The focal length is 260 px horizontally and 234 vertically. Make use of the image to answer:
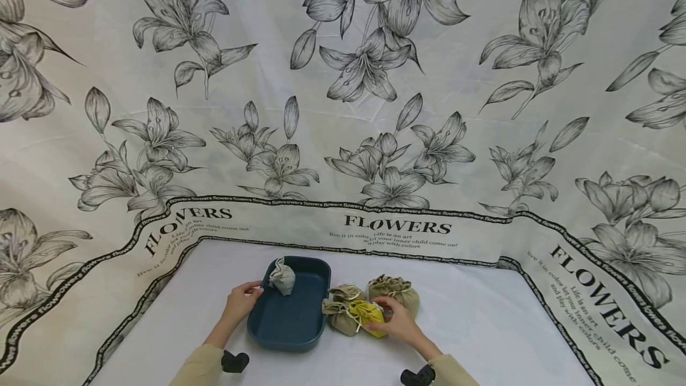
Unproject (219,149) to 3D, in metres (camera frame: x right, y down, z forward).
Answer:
(-0.261, -0.112, 0.599)

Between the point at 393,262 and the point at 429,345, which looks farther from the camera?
the point at 393,262

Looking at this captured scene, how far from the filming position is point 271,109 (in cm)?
53.7

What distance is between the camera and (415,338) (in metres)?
0.501

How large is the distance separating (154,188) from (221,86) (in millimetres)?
319

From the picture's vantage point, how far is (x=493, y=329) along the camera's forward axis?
2.056ft

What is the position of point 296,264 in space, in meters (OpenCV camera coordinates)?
(-0.098, 0.213, 0.693)

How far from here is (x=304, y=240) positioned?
2.596 ft

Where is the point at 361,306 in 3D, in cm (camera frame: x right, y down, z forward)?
(6.3, 27.5, 56.3)

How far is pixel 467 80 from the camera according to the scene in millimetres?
484

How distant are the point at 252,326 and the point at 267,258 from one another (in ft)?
0.731

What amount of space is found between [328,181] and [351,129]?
0.531ft

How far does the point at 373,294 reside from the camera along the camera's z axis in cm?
64.4

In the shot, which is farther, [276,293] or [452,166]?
[276,293]

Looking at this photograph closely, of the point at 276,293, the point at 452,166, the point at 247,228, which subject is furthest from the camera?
the point at 247,228

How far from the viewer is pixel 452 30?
436 mm

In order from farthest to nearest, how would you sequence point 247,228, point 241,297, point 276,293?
1. point 247,228
2. point 276,293
3. point 241,297

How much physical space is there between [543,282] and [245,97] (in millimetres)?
918

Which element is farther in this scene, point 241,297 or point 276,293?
point 276,293

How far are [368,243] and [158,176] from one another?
0.585 metres

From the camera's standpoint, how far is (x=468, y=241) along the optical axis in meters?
0.734

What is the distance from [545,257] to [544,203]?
17.5 centimetres

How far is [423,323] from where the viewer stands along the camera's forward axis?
63.4cm
